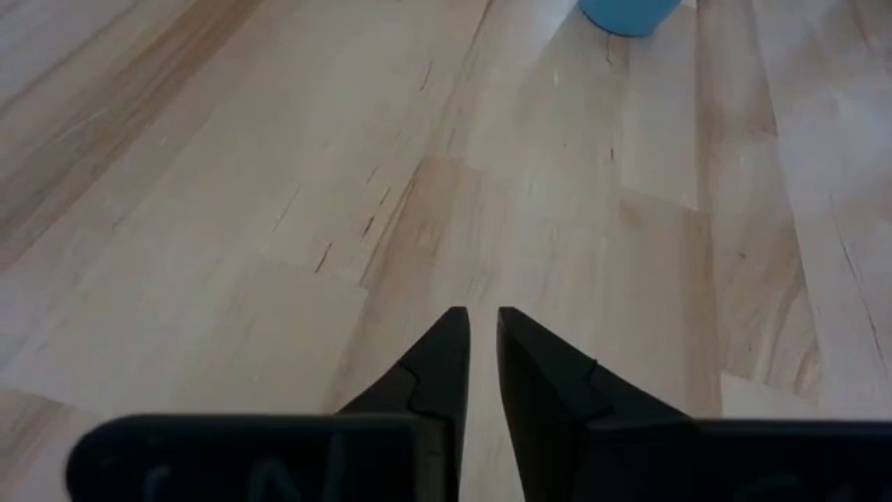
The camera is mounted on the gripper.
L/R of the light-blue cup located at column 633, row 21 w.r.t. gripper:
right
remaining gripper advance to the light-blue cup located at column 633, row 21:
212 mm
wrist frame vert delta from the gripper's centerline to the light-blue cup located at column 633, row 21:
up: 97 mm
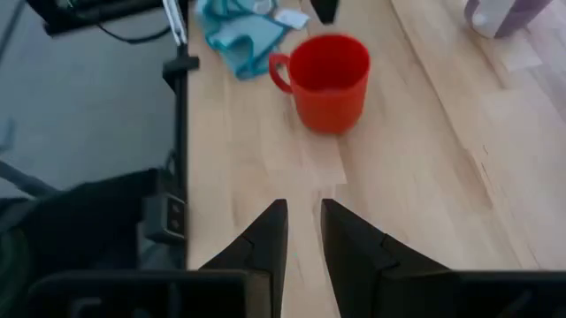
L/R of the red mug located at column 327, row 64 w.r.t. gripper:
right
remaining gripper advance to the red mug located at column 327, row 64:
265 mm
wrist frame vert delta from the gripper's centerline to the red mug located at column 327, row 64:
up: 43 mm
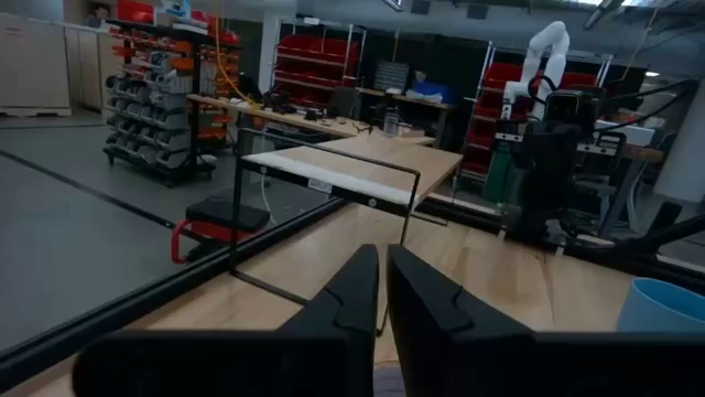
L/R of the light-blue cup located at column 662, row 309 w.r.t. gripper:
right
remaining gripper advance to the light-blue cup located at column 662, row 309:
169 mm
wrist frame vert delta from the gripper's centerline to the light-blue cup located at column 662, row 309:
down: 143 mm
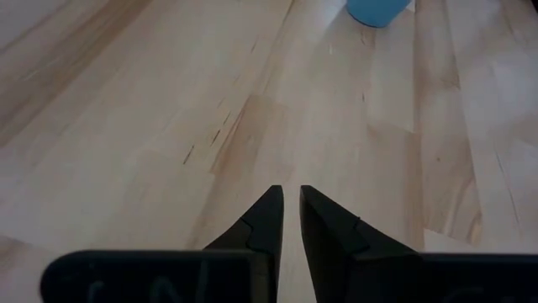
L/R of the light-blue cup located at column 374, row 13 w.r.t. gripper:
right
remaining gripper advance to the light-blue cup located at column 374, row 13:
212 mm
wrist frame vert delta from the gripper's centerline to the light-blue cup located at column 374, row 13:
up: 97 mm
